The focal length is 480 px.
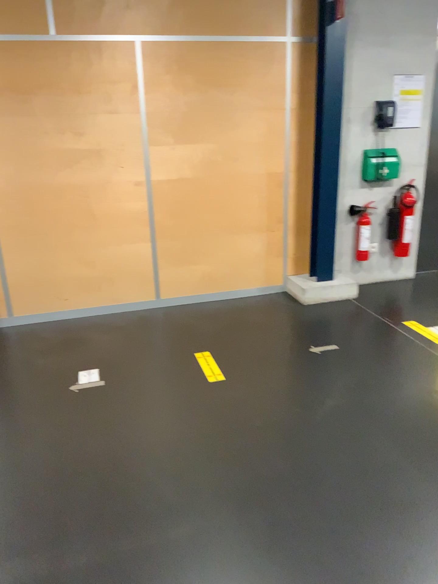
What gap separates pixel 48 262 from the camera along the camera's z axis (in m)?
3.77

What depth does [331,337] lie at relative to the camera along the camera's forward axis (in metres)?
3.44

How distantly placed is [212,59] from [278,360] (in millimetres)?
2276

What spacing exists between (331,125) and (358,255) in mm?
1151

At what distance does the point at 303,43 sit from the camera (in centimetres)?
377

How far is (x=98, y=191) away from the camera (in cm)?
371

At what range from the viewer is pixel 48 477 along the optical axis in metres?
2.15

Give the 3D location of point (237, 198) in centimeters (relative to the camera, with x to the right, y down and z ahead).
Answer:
(16, -72, 400)

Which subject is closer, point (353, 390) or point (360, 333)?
point (353, 390)

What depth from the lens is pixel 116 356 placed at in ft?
10.7

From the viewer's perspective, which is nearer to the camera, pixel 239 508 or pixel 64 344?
pixel 239 508

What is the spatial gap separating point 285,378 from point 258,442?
0.65 meters

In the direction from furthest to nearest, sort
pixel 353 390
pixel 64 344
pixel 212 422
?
pixel 64 344 → pixel 353 390 → pixel 212 422

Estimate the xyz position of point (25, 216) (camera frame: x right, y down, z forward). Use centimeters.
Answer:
(-144, -52, 363)

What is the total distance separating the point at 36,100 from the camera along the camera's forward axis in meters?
3.41

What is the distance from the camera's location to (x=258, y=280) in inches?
169

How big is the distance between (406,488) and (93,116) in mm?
3080

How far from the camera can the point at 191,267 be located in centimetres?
409

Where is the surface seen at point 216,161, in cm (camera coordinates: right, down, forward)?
(-1, -99, 387)

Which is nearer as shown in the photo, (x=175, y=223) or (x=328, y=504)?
(x=328, y=504)

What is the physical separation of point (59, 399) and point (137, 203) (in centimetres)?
169

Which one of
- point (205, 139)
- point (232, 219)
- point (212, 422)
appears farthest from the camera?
point (232, 219)

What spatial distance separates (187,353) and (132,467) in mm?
1146
